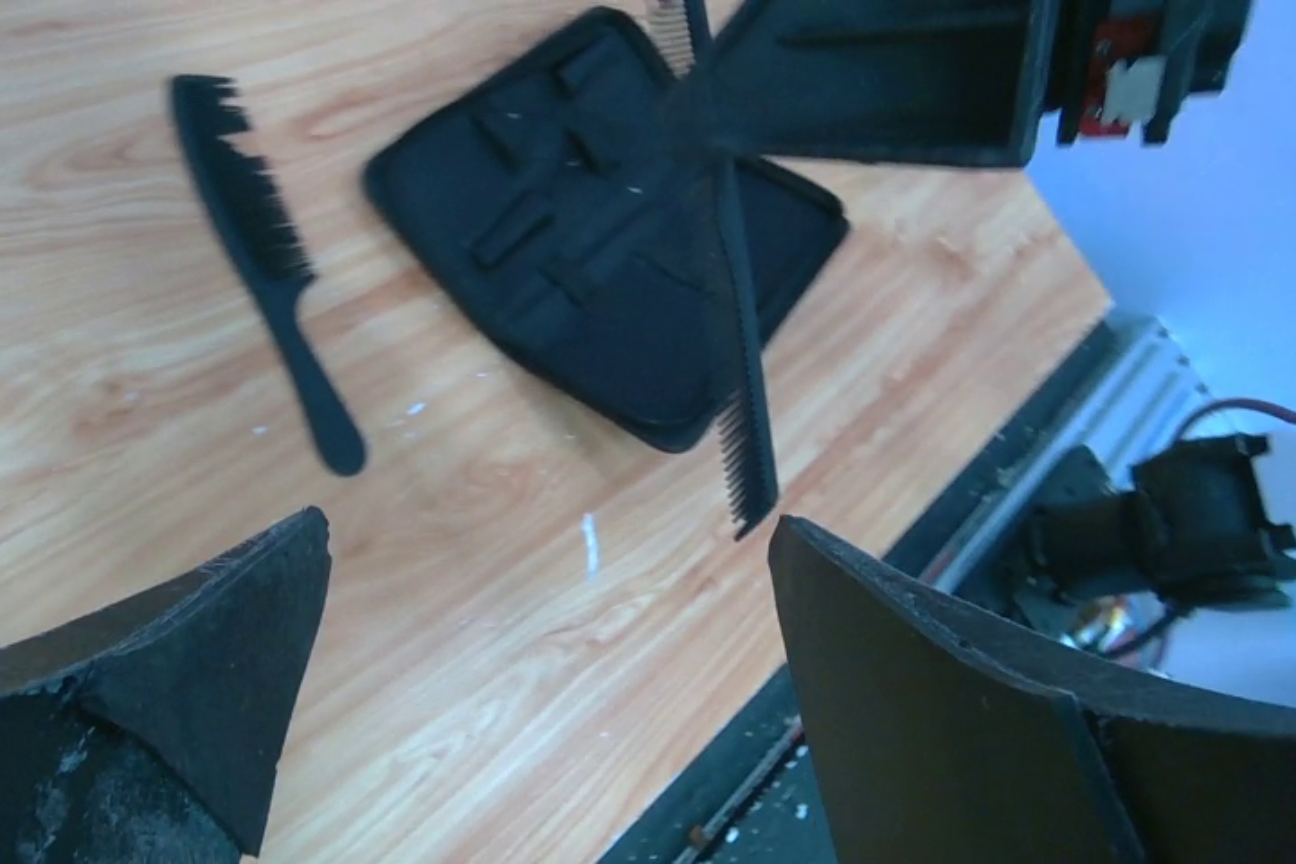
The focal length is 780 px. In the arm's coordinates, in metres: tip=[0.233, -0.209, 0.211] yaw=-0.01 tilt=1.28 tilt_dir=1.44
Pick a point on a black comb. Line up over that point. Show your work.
Black comb: at (231, 175)
Spot straight below the gripper: (362, 640)
Offset right in the picture ≈ -0.081 m
Offset up in the picture ≈ 0.204 m
Picture right, in the arm's axes = (cos(yaw), sin(yaw)) = (cos(-0.01), sin(-0.01)) = (1.000, -0.010)
Picture up, in the arm's axes = (-sin(yaw), cos(yaw)) = (0.010, 1.000)
Move = offset right × picture right + offset up × picture up = -0.081 × (1.000, -0.010) + 0.204 × (0.010, 1.000) = (-0.079, 0.205) m
New position = tip + move = (0.233, -0.209) + (-0.079, 0.205) = (0.154, -0.004) m
Length of the move = √((-0.079)² + 0.205²) = 0.220 m
Lined up already (within 0.02 m)? 0.220 ≥ 0.02, so no
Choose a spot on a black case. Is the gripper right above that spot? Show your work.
Black case: at (528, 189)
Spot straight below the gripper: (362, 640)
Offset right in the picture ≈ 0.062 m
Offset up in the picture ≈ 0.235 m
Picture right, in the arm's axes = (cos(yaw), sin(yaw)) = (cos(-0.01), sin(-0.01)) = (1.000, -0.010)
Picture up, in the arm's axes = (-sin(yaw), cos(yaw)) = (0.010, 1.000)
Move = offset right × picture right + offset up × picture up = 0.062 × (1.000, -0.010) + 0.235 × (0.010, 1.000) = (0.064, 0.234) m
New position = tip + move = (0.233, -0.209) + (0.064, 0.234) = (0.297, 0.025) m
Length of the move = √(0.064² + 0.234²) = 0.243 m
Lined up (within 0.02 m)? 0.243 ≥ 0.02, so no
